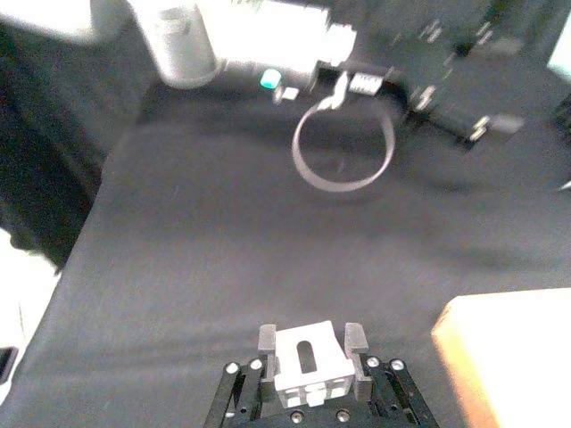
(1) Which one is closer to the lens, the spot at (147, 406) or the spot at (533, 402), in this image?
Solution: Comparing the spot at (147, 406) with the spot at (533, 402), the nearer to the camera is the spot at (533, 402).
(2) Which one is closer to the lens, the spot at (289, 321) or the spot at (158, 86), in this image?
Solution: Comparing the spot at (289, 321) with the spot at (158, 86), the nearer to the camera is the spot at (289, 321).
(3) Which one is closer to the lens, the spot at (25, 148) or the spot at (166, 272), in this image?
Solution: Comparing the spot at (25, 148) with the spot at (166, 272), the nearer to the camera is the spot at (166, 272).
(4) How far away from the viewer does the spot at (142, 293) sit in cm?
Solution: The estimated depth of the spot at (142, 293) from the camera is 25.7 cm.
